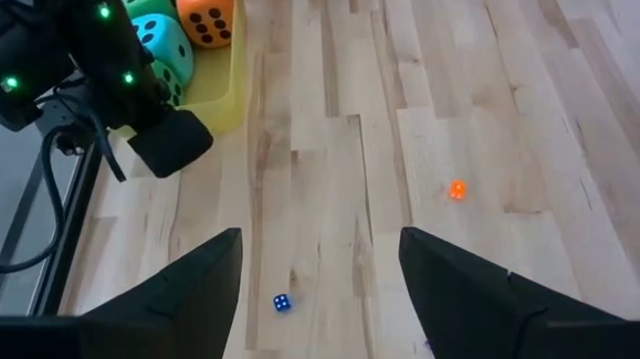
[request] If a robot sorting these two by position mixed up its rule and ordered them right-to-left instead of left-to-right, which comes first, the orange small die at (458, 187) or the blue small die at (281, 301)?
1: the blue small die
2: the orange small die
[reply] 2
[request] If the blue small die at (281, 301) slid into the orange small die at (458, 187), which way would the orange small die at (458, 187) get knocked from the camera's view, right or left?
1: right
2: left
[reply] 1
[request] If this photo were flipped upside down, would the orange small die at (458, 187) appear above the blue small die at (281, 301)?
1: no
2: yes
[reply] 1
